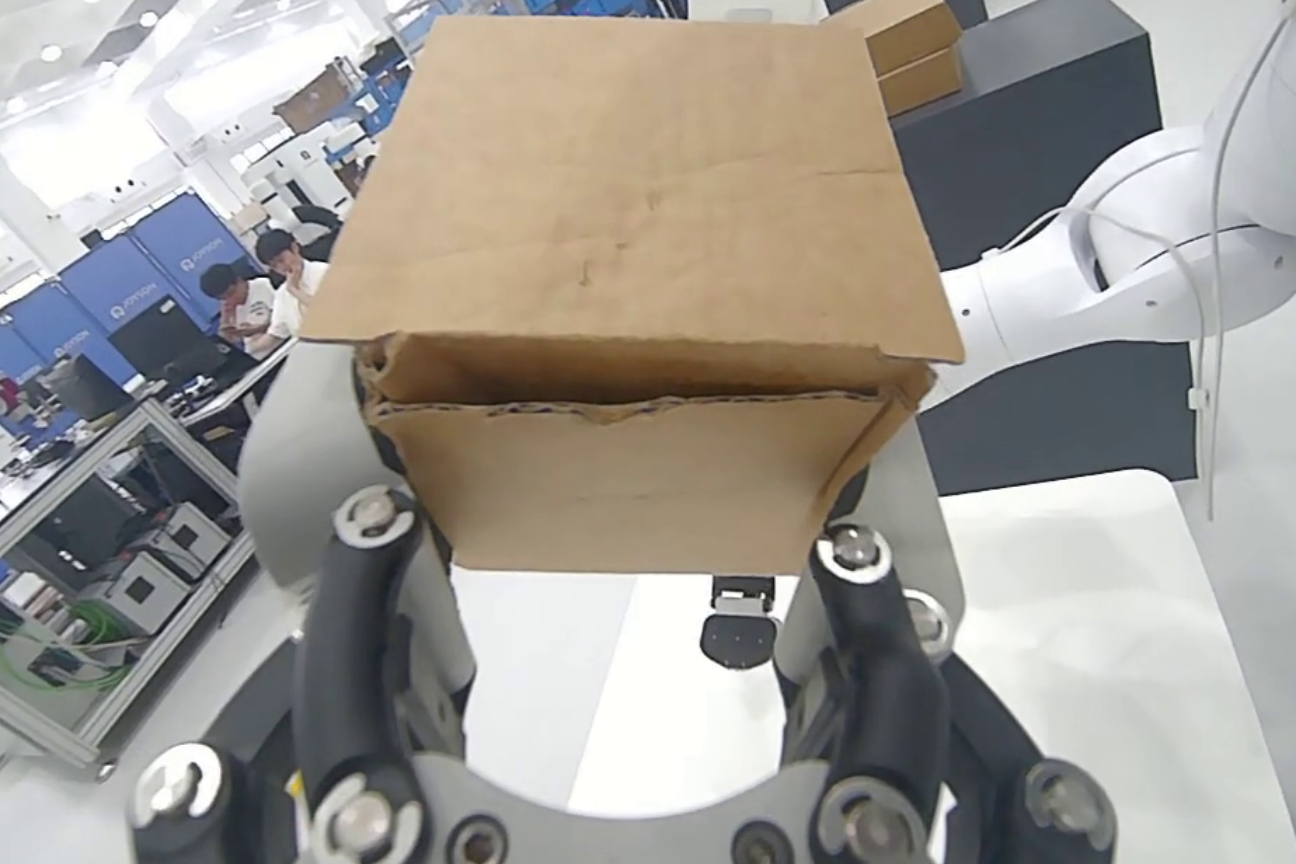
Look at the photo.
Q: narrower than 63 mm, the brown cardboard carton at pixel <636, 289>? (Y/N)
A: N
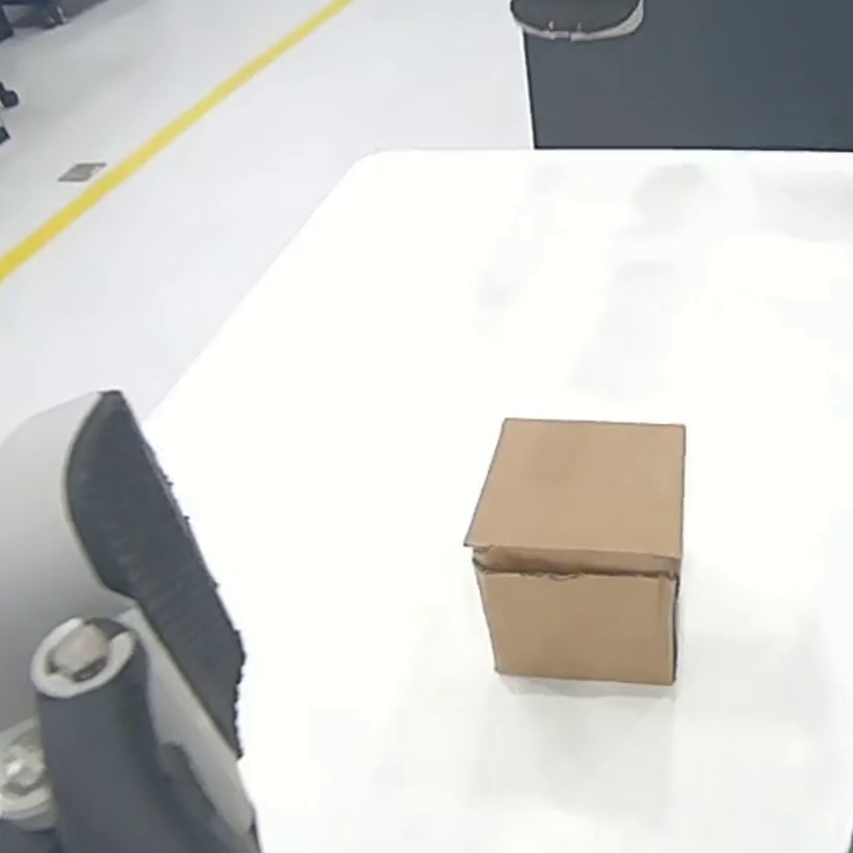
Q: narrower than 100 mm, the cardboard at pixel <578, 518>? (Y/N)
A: Y
